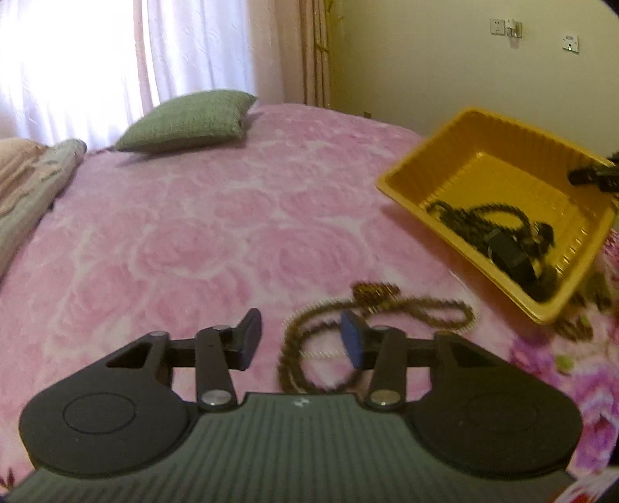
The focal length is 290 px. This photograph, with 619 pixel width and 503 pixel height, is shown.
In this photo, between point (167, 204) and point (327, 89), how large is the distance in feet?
5.888

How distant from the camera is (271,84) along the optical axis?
66.63 inches

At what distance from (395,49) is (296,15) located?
69.8 cm

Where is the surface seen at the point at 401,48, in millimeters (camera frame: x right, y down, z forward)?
(616, -1213, 1400)

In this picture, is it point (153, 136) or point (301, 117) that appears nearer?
point (153, 136)

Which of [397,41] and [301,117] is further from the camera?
[397,41]

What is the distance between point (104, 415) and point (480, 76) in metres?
1.659

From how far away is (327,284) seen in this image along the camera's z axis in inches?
10.37

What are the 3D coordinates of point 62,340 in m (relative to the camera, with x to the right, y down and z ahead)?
(-0.242, 0.097, 0.203)

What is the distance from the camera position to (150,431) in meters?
0.044

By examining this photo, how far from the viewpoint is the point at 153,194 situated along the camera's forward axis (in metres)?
0.499

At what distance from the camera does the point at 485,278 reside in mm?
245

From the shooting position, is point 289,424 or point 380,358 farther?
point 380,358

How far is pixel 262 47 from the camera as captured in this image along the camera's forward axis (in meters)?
1.532

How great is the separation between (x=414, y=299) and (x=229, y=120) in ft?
2.234

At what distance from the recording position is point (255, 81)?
163.9cm

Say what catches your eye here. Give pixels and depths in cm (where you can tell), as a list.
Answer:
- brown bead necklace [387, 305]
- bed [155, 240]: 35.2 cm
